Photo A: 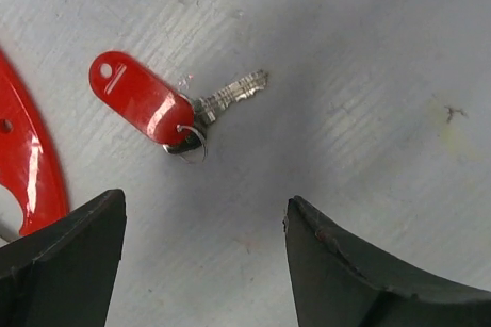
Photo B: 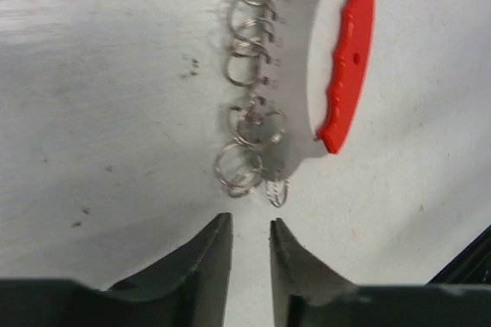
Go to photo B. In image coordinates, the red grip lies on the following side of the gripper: right.
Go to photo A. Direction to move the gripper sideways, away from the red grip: right.
